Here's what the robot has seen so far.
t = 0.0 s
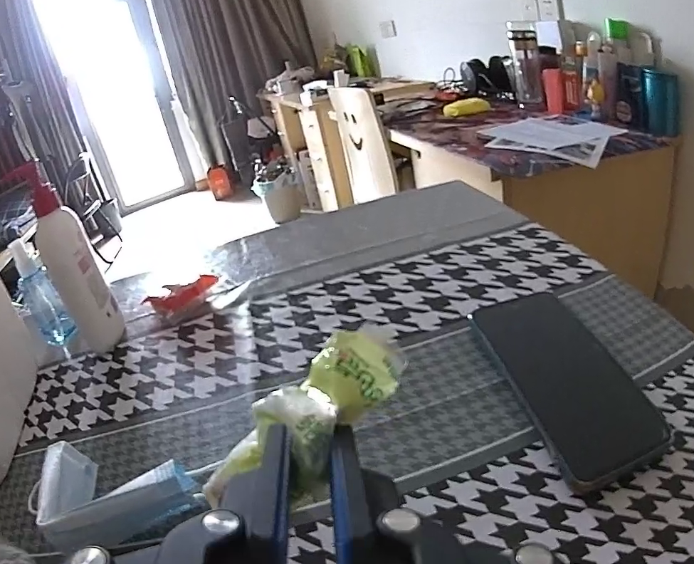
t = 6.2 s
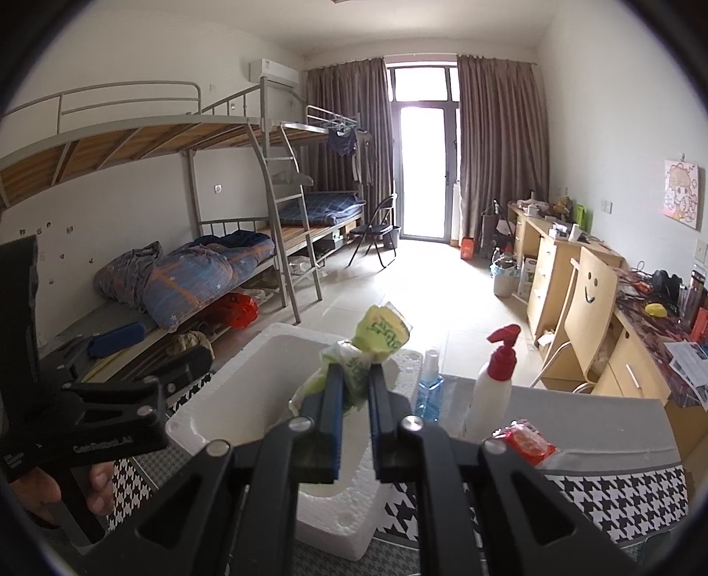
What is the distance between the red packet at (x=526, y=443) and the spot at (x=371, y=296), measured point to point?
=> Around 210.8 centimetres
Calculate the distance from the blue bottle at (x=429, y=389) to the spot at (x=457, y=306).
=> Around 198.7 centimetres
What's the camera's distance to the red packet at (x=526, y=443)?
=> Around 26.8 centimetres
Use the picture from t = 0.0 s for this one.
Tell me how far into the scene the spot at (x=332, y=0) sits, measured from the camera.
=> Around 253.1 centimetres
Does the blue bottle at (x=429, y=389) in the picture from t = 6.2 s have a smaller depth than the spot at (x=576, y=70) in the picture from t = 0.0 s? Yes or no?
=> Yes
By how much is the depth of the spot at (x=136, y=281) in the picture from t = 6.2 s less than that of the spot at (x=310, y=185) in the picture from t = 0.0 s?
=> 127.0 centimetres
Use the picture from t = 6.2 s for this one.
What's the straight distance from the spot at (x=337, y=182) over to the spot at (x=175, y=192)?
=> Around 234.5 centimetres
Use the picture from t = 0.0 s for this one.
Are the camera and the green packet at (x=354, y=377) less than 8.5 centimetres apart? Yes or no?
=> No
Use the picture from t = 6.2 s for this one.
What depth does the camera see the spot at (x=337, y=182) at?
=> Around 366.2 centimetres
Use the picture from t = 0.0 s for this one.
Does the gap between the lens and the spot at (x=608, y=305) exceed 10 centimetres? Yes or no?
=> Yes
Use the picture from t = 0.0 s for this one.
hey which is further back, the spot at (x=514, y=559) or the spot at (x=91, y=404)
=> The spot at (x=91, y=404)
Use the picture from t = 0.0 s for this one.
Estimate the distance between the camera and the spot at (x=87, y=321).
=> Around 36.2 centimetres
